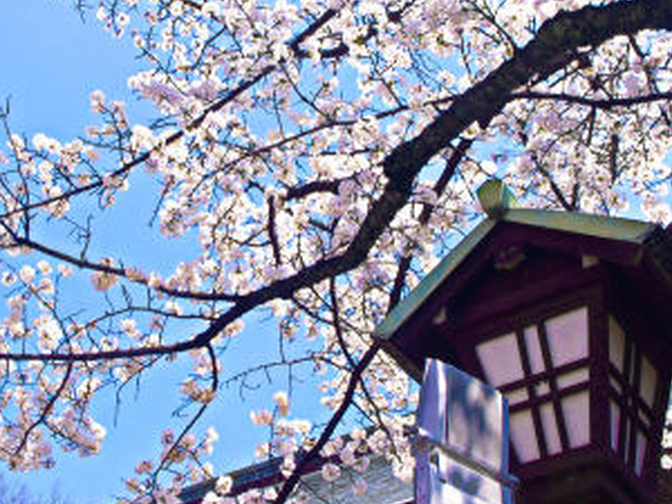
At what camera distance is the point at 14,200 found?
14.4 feet

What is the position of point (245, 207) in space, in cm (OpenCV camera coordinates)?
(-56, -28, 575)

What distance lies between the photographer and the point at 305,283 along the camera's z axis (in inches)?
137

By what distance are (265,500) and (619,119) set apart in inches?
117

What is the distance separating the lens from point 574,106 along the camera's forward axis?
5230mm

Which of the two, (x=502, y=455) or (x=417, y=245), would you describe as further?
(x=417, y=245)

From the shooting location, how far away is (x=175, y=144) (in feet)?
15.9

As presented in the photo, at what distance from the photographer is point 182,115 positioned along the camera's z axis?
16.2ft

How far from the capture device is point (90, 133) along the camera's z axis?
5298 millimetres

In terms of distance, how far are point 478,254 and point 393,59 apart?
324 centimetres

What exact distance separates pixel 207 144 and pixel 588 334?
347cm

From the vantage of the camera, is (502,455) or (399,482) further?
(399,482)

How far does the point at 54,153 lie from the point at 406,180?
2865 mm

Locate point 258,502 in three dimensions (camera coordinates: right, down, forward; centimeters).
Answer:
(-46, 144, 552)

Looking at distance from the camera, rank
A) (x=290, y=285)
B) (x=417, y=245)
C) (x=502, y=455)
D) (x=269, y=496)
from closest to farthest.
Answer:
(x=502, y=455)
(x=290, y=285)
(x=417, y=245)
(x=269, y=496)

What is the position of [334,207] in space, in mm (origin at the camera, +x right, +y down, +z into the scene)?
(-11, -248, 5134)

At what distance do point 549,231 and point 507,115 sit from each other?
314cm

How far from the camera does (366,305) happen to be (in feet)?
18.7

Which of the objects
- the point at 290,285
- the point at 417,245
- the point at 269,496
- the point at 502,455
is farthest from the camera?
the point at 269,496

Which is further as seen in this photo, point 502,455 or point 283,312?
point 283,312

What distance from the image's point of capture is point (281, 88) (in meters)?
5.17

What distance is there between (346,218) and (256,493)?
170cm

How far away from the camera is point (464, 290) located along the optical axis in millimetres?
2229
